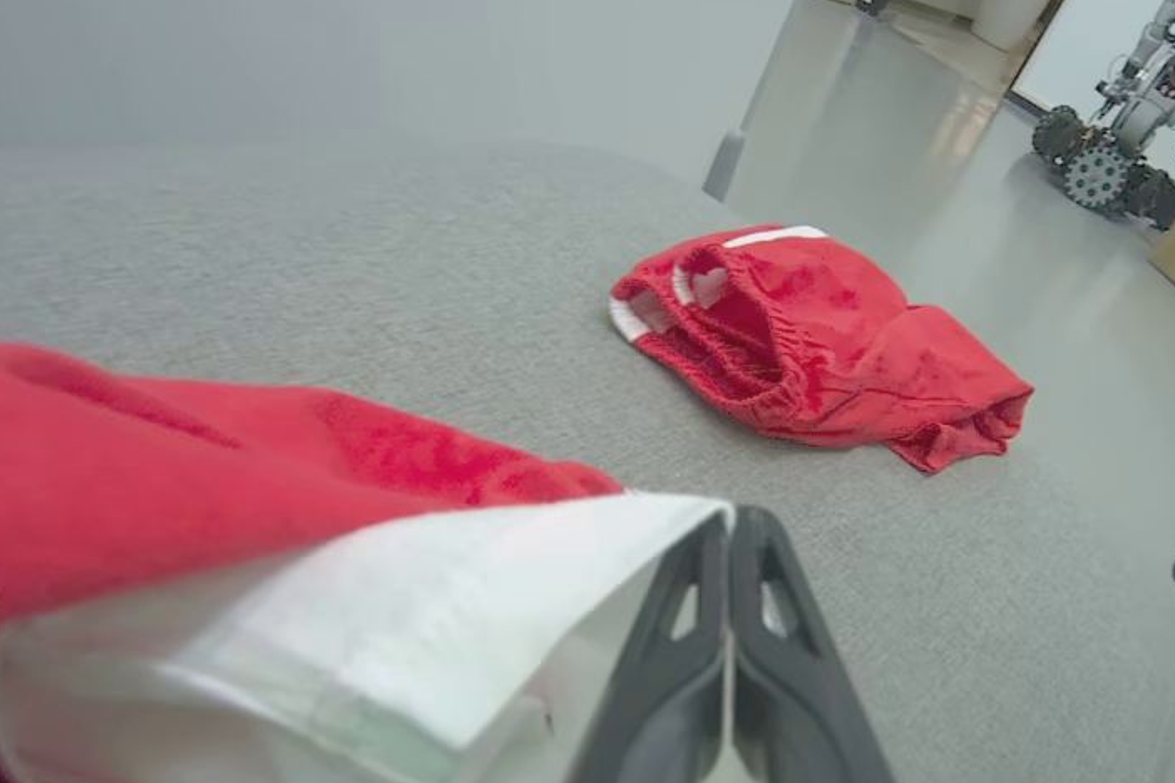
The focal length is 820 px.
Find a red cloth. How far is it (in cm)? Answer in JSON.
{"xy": [764, 310], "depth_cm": 32.0}
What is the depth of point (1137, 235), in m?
2.819
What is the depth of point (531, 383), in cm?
29.6
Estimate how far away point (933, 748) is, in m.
0.264
